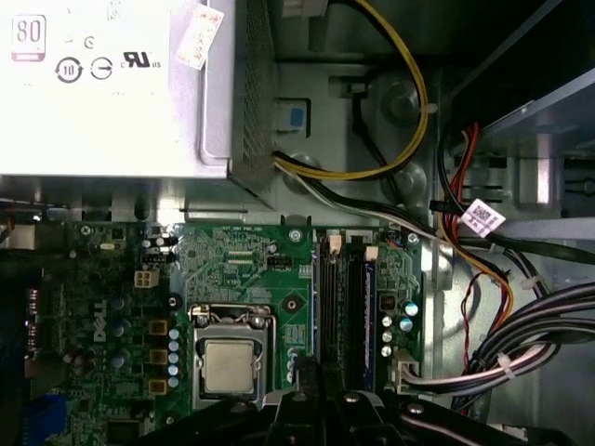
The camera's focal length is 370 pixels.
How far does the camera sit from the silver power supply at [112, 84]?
I'd say 3.5 inches.
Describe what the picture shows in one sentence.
A robot's gripper reaches over a green Dell motherboard inside a metal computer case, with a silver power supply at the upper left and bundles of cables on the right.
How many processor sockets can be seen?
One
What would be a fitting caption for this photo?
The inside of an open desktop computer, seen from above.
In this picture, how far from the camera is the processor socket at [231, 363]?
Roughly 8.8 inches.
